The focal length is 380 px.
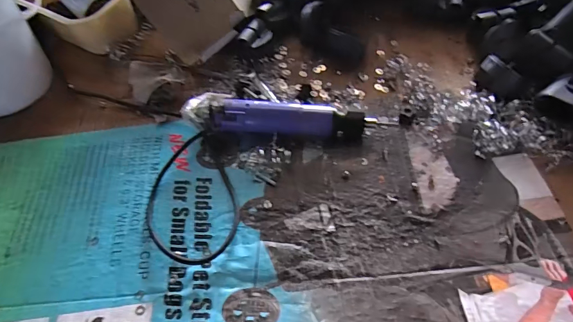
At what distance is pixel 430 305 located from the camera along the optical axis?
1.263ft

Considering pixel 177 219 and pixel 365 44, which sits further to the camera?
pixel 365 44

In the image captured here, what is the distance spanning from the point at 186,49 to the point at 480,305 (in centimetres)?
55.0

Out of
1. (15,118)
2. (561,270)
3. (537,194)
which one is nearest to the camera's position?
(561,270)

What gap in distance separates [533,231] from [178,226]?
1.340 ft

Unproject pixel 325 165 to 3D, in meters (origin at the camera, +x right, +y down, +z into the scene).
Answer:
(0.050, 0.006, 0.491)

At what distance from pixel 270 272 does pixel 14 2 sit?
0.526 meters

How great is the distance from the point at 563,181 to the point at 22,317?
0.630 metres

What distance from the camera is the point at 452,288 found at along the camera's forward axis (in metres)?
0.394

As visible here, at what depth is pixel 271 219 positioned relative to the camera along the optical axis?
45.4 centimetres

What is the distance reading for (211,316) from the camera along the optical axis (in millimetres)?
392

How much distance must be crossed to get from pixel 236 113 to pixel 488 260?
1.139ft

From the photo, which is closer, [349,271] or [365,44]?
[349,271]

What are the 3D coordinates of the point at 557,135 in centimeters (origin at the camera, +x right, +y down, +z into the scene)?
(34.5, -3.2, 47.7)

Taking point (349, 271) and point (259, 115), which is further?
point (259, 115)

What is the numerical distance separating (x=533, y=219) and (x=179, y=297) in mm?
407

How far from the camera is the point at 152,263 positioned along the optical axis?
1.423ft

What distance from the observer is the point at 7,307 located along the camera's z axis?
415 mm

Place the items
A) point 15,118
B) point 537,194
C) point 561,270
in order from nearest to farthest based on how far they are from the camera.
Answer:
point 561,270 → point 537,194 → point 15,118

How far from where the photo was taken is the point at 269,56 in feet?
2.045

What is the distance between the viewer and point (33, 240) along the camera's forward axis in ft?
1.508

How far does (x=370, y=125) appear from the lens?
19.55 inches

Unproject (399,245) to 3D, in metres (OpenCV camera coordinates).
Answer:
(0.128, 0.097, 0.428)
